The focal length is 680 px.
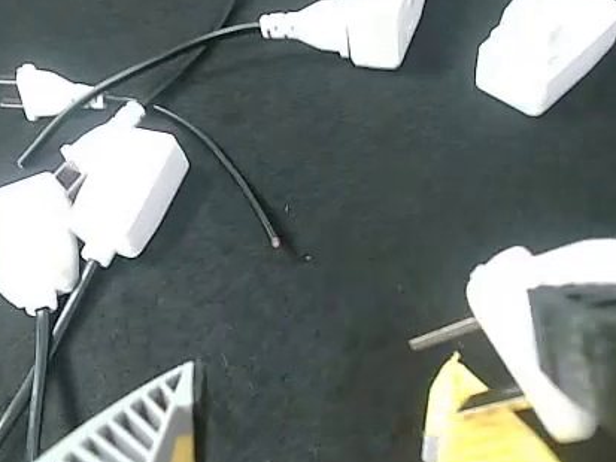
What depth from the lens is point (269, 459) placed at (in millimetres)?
213

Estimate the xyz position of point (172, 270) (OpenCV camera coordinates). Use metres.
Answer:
(-0.052, 0.015, 0.256)

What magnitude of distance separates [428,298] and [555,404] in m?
0.144

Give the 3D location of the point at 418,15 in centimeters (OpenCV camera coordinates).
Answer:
(4.5, -9.0, 29.6)

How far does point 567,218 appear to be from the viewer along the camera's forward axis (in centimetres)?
24.4

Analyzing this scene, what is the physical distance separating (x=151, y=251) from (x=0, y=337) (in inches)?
2.66

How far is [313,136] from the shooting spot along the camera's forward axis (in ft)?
0.919

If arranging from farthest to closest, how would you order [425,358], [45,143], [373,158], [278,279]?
1. [45,143]
2. [373,158]
3. [278,279]
4. [425,358]

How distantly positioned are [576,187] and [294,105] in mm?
113

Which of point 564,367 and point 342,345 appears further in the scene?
point 342,345

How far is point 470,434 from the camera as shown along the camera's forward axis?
10.3cm

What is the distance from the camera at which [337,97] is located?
11.38 inches

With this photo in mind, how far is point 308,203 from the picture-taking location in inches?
10.36

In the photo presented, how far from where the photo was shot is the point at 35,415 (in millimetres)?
228

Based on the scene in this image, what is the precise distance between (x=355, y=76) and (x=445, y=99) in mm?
39

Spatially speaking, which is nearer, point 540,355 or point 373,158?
point 540,355

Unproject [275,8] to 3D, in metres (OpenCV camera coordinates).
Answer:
(-0.016, -0.105, 0.325)

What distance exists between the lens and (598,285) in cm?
8.8

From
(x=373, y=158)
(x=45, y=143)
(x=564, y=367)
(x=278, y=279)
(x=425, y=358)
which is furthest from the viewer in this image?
(x=45, y=143)

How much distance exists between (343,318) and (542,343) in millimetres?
146

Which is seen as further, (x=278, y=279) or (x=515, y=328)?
(x=278, y=279)

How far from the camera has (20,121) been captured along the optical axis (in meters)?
0.314

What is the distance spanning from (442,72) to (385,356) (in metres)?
0.126
